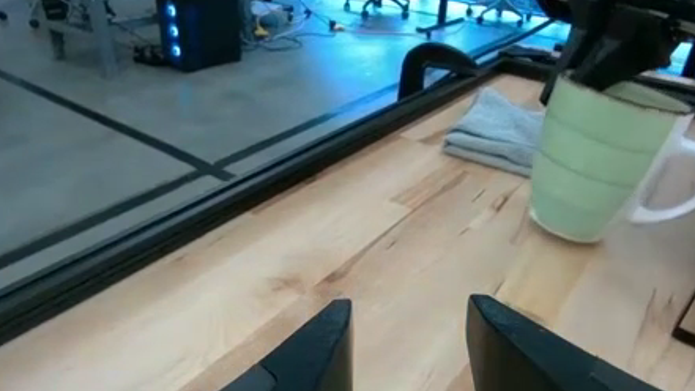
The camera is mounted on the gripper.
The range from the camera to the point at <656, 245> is 14.7in.
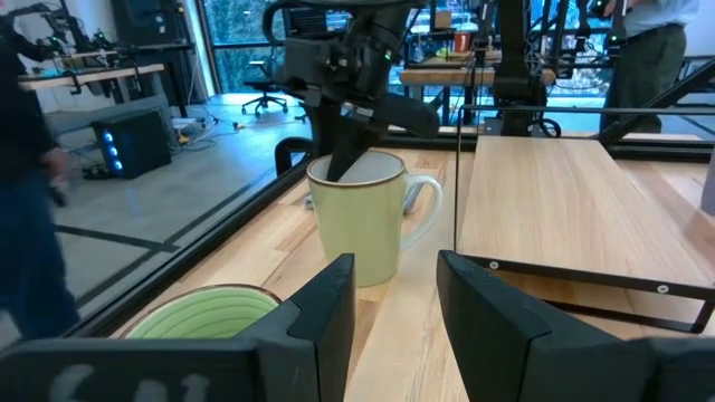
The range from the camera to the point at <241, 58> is 202.3in.
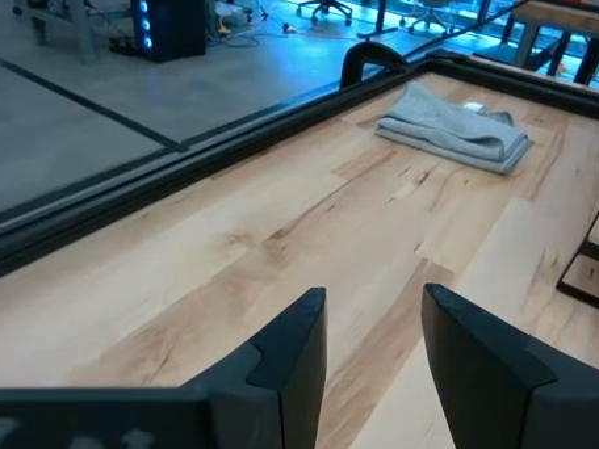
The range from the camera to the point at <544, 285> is 11.6in.
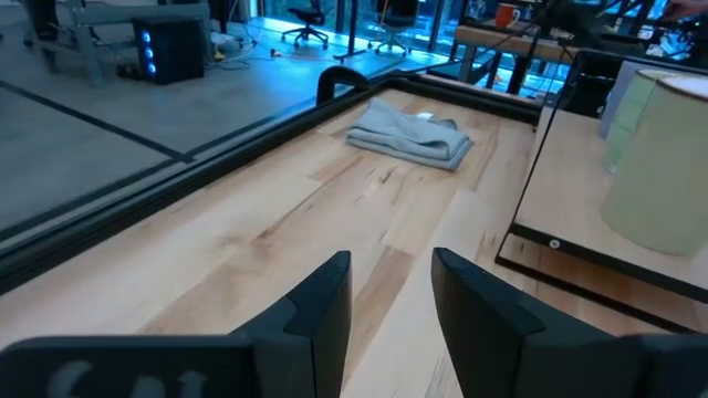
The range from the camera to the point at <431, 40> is 179.6in.
